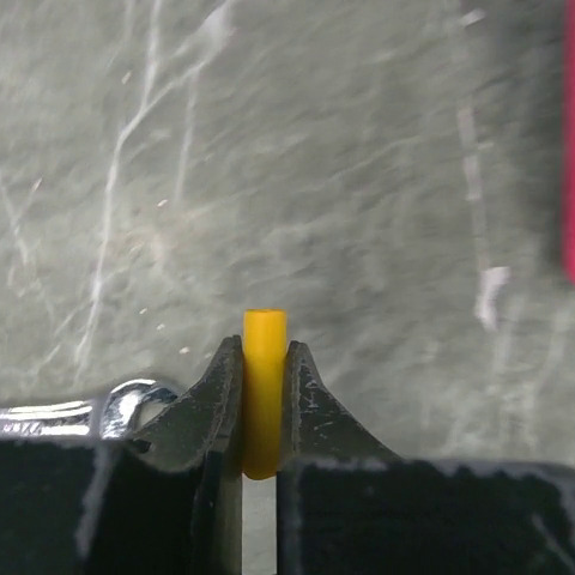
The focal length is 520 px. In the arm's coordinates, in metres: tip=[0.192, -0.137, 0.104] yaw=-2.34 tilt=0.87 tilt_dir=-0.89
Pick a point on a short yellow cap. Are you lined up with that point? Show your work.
Short yellow cap: at (264, 382)
Going straight down, the gripper lands at: (252, 323)
Error right in the image ≈ -0.004 m
Error up in the image ≈ -0.004 m
Image right, in the arm's axes = (cos(yaw), sin(yaw)) = (cos(-2.34), sin(-2.34)) = (-0.696, -0.718)
Image up, in the arm's axes = (-sin(yaw), cos(yaw)) = (0.718, -0.696)
Move = error right * image right + error up * image up = -0.004 * (-0.696, -0.718) + (-0.004) * (0.718, -0.696) = (0.000, 0.006) m
Goal = tip + move = (0.192, -0.137) + (0.000, 0.006) = (0.192, -0.131) m
Distance to move = sqrt(0.000^2 + 0.006^2) = 0.006 m
Lined up (within 0.02 m)? 0.006 < 0.02, so yes
